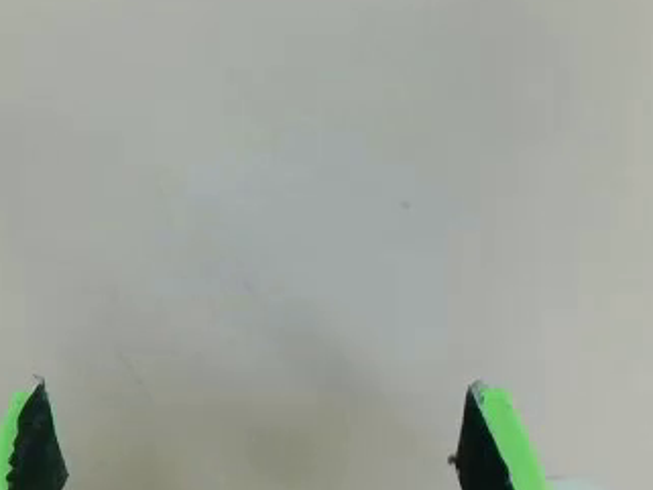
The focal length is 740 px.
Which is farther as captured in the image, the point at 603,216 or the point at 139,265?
the point at 603,216

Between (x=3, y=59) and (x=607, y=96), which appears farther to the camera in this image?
(x=607, y=96)

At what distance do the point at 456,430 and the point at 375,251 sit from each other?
7.4 cm

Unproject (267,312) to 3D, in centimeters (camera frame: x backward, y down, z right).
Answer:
(-25.5, 2.3, -2.0)

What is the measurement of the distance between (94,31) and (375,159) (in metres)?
0.113

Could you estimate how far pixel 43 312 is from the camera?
23.7 centimetres

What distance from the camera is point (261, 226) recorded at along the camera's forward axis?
258 mm

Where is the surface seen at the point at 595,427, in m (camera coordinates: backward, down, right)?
(-0.282, 0.075, 0.109)

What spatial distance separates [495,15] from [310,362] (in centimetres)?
15.8

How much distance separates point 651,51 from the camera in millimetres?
308

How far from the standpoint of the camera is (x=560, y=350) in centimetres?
28.1

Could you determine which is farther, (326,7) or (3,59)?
(326,7)

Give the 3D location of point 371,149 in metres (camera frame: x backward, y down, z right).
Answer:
(-0.270, -0.035, 0.017)

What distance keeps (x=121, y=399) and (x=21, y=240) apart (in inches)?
2.52

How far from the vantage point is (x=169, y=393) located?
9.62 inches

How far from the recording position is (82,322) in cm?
24.0

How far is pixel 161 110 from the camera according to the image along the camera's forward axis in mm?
253

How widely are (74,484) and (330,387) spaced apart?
3.75 inches

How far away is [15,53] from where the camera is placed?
0.242 meters

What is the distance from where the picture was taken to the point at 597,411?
28.3 cm

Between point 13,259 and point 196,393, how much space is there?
7.8 cm
